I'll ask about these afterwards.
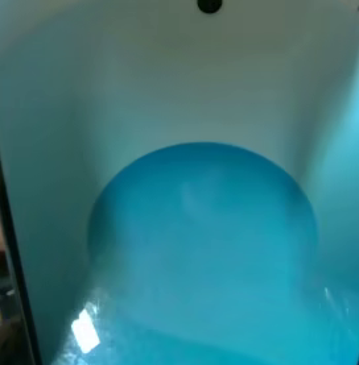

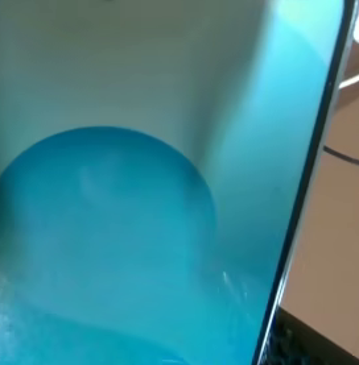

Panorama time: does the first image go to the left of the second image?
Yes
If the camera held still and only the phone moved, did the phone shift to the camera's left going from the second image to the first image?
No
